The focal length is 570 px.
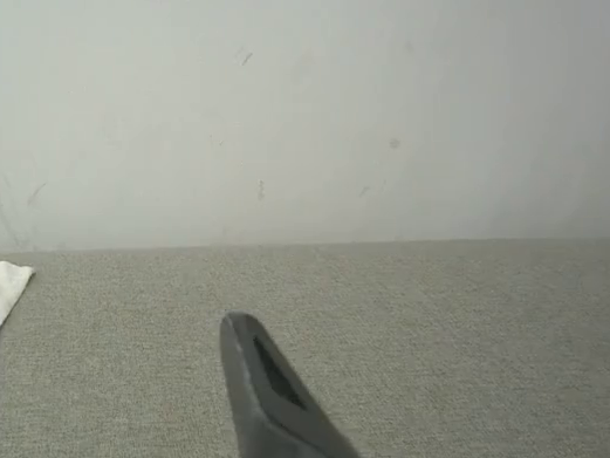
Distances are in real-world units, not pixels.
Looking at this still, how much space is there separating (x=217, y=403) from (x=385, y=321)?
0.140 m

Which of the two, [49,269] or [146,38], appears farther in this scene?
[146,38]

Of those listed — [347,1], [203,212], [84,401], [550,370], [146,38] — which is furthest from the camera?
[203,212]

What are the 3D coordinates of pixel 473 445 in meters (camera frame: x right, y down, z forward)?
(0.080, 0.105, 0.301)

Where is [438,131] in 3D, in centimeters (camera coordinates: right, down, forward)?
(12.4, -9.3, 63.4)

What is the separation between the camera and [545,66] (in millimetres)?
633

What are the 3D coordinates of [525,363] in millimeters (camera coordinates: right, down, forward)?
(122, 79, 370)

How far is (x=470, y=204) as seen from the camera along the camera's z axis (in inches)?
27.02

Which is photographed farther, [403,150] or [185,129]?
[403,150]

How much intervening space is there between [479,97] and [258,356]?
22.76 inches

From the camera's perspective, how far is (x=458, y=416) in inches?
12.51

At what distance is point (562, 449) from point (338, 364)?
11.1cm

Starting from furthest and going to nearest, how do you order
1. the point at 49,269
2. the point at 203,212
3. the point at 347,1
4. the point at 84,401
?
1. the point at 203,212
2. the point at 347,1
3. the point at 49,269
4. the point at 84,401

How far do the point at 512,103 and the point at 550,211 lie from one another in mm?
144

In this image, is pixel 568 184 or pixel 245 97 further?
pixel 568 184

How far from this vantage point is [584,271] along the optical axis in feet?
1.619

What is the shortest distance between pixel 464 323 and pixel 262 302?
0.126 meters

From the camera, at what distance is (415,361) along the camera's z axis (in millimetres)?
355

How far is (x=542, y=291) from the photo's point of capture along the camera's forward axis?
457mm

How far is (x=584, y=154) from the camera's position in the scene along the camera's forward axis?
69.5 cm

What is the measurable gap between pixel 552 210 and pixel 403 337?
0.404 m

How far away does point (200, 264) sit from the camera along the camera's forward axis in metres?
0.441

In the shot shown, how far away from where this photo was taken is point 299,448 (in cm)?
7.7
